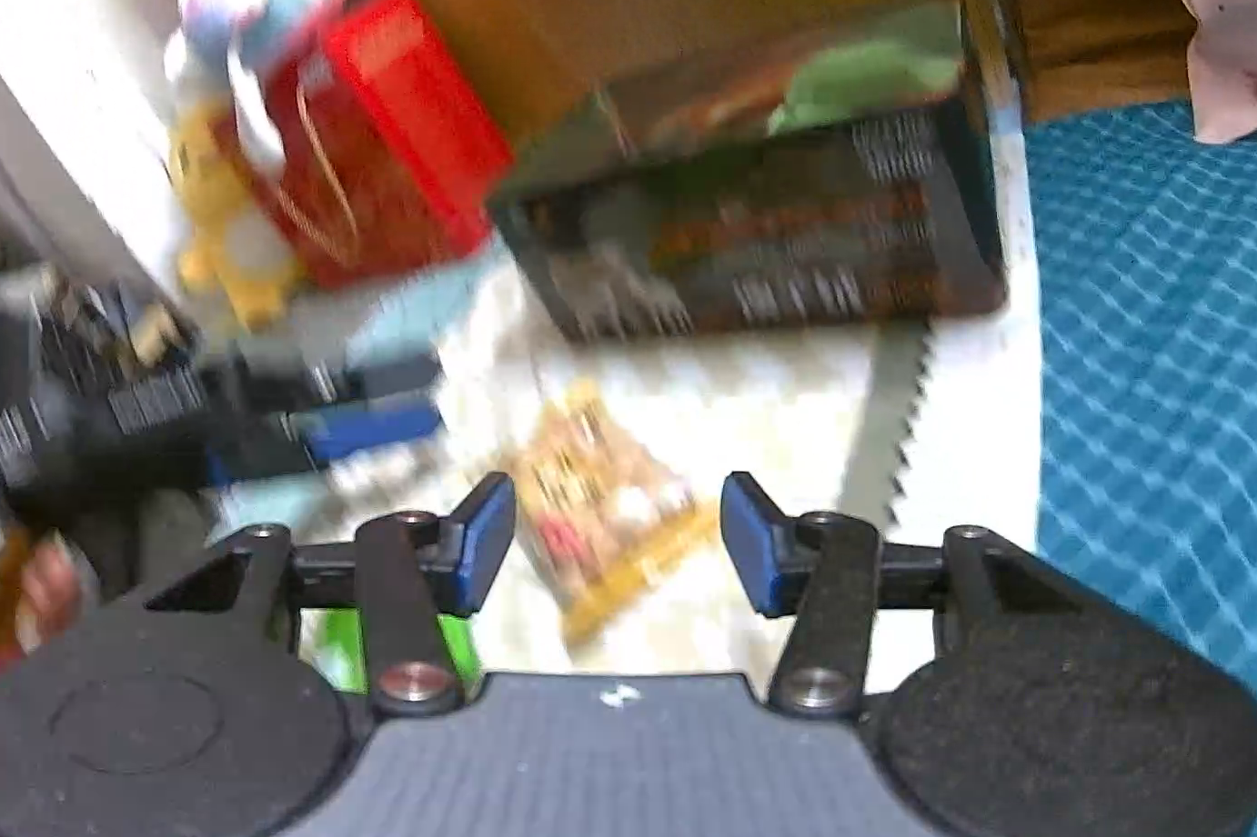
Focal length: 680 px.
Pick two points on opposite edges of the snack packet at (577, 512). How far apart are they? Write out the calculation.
Physical size ~ 5.7 cm
Endpoints: (527, 554), (650, 454)
Size in pixels = sqrt((650 - 527)**2 + (554 - 454)**2) = 159 px
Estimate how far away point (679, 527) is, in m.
0.212
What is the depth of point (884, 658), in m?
0.146
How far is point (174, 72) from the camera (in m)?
0.455
